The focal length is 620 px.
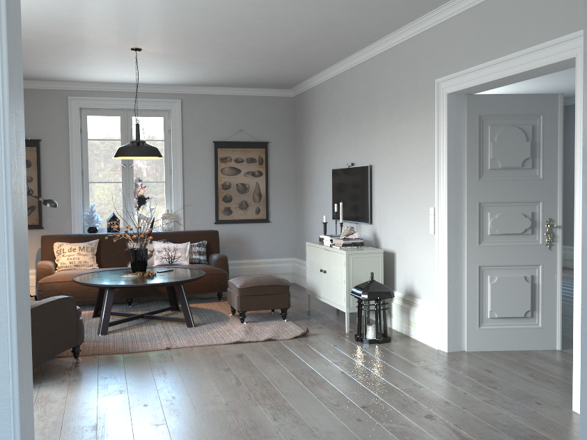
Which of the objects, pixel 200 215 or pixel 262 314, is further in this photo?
pixel 200 215

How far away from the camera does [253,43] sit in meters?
5.93

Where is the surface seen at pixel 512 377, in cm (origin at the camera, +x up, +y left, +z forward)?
(-110, -152, 432)

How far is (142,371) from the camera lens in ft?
14.9

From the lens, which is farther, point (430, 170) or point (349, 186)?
point (349, 186)

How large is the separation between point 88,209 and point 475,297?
5086 millimetres

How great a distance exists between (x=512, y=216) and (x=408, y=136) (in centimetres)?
118

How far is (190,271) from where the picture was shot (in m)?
6.47

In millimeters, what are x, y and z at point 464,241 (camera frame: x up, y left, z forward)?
(-177, -1374, 5000)

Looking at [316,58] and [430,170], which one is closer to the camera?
[430,170]

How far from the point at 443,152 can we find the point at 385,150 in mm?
1096

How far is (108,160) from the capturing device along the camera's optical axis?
319 inches

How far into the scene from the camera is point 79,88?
789 centimetres

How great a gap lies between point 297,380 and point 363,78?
11.3 feet

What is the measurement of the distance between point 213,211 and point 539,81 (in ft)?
15.6

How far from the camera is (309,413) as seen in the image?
12.0 feet

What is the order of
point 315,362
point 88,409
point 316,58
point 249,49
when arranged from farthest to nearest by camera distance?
point 316,58 → point 249,49 → point 315,362 → point 88,409

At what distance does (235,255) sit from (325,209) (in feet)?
5.51

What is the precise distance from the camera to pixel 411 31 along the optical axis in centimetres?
539

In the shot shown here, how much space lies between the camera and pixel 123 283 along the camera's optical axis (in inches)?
223

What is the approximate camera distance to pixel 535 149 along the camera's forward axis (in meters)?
4.98

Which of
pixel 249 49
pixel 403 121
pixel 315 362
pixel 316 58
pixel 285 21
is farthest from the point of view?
pixel 316 58

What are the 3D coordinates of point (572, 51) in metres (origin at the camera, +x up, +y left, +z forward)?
(0.98, -1.61, 3.60)
